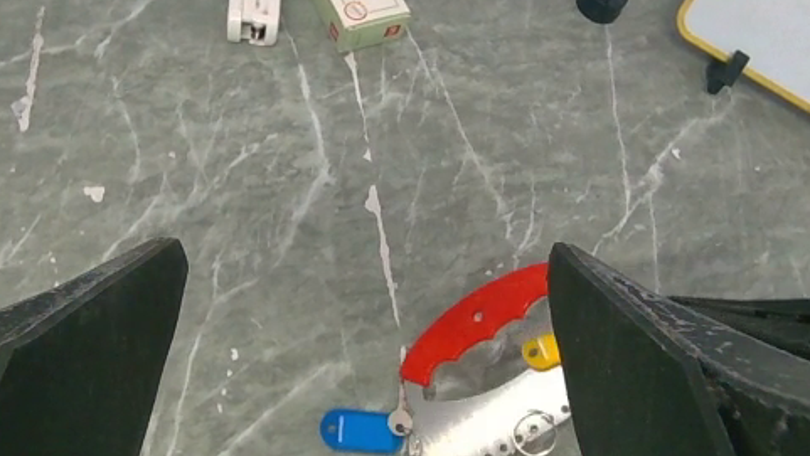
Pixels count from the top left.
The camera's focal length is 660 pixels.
### how much further forward from the fingertips to the long bright red plastic tag
Use millimeters.
112 mm

### What is the separation between the fingertips and the tiny brass-yellow metal key in millimeters?
247 mm

### Determine whether the long bright red plastic tag is positioned to the right of the gripper in the frame.
yes

